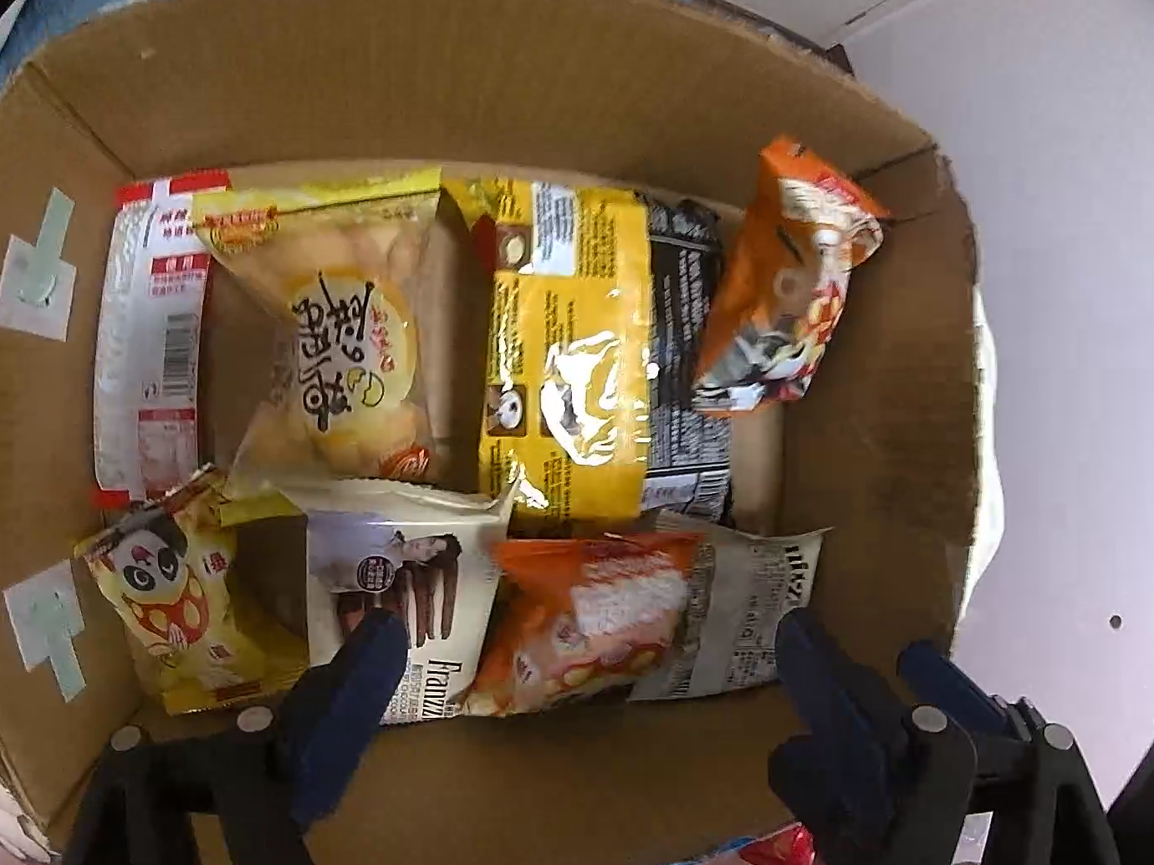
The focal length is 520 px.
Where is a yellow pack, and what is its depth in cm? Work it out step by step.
Location: (564, 253)
Opposite edges: (489, 358), (647, 346)
Size in pixels = sqrt((647 - 489)^2 + (358 - 346)^2) = 158 px
Actual size ≈ 5.1 cm
Distance = focal length * actual size / size in pixels = 520 * 5.1 / 158 = 16.8 cm
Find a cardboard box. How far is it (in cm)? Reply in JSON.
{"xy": [382, 72], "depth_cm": 11.6}
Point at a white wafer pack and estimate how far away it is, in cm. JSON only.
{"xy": [749, 581], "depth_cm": 18.7}
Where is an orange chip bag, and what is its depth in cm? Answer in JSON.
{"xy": [809, 226], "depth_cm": 13.6}
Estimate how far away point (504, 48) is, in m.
0.114
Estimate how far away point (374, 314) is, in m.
0.144
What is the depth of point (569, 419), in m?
0.160
